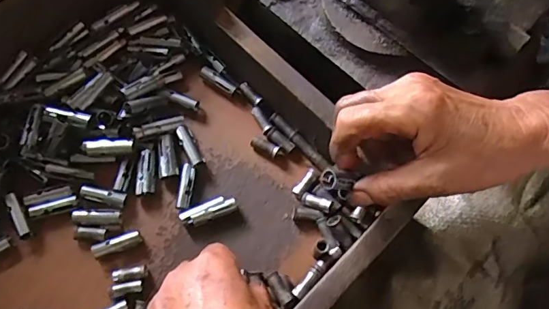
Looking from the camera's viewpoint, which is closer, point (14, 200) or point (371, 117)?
point (371, 117)

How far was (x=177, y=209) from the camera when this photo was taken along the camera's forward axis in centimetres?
36.5

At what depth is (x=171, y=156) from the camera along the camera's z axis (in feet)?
1.234

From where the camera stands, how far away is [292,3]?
0.405 m

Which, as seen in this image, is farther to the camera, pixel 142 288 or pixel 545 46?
pixel 142 288

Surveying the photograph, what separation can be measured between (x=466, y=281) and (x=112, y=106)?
0.316 meters

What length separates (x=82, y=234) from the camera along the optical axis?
35.5cm

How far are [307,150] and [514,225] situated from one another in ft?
0.556

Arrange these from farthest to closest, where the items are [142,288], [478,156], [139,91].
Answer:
[139,91]
[142,288]
[478,156]

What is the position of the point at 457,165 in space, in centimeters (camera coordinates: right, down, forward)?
(10.5, 0.6, 26.3)

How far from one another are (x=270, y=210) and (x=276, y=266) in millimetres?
45

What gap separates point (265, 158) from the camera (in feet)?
1.274

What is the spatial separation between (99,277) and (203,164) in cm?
11.8

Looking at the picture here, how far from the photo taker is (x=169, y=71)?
1.339 feet

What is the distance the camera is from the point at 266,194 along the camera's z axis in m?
0.377

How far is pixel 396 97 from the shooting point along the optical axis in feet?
0.884

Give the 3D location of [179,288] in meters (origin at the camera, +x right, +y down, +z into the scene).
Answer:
(-0.056, 0.078, 0.268)

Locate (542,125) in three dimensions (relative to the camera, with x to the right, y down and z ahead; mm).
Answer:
(157, -17, 269)

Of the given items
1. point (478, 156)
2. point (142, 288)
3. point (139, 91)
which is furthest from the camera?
point (139, 91)

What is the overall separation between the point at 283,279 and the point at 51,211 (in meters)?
0.189

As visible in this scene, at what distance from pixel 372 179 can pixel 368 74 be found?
0.424ft

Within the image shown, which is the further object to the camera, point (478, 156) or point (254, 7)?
point (254, 7)

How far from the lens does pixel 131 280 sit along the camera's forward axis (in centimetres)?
34.2
